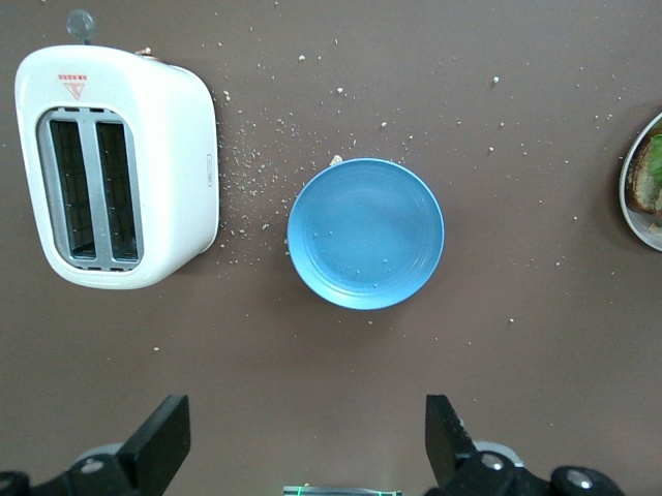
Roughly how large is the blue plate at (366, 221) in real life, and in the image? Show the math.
Physical size ≈ 19.5 cm
Edges: (311, 288), (419, 180)
Apparent size = √((419 - 311)² + (288 - 180)²) = 153 px
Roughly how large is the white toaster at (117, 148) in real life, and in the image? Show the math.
Physical size ≈ 21.3 cm
Edges: (112, 49), (125, 288)
Apparent size = √((125 - 112)² + (288 - 49)²) = 239 px
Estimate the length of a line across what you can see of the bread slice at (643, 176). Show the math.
Physical size ≈ 7.8 cm
Edges: (643, 147), (643, 212)
Apparent size = 212 - 147 = 65 px
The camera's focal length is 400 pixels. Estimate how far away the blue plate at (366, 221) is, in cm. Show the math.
Distance = focal length × physical size / apparent size = 400 × 19.5 / 153 = 51.0 cm
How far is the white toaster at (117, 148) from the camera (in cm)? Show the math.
Distance = focal length × physical size / apparent size = 400 × 21.3 / 239 = 35.6 cm
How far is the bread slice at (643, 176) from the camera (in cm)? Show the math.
Distance = focal length × physical size / apparent size = 400 × 7.8 / 65 = 48.0 cm
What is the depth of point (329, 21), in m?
0.459
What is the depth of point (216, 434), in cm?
63.8
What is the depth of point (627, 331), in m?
0.559
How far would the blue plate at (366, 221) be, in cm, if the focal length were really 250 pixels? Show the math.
Distance = focal length × physical size / apparent size = 250 × 19.5 / 153 = 31.9 cm
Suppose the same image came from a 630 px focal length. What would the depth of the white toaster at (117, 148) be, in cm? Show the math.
Distance = focal length × physical size / apparent size = 630 × 21.3 / 239 = 56.1 cm
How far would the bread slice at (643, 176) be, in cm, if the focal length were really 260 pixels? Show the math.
Distance = focal length × physical size / apparent size = 260 × 7.8 / 65 = 31.2 cm
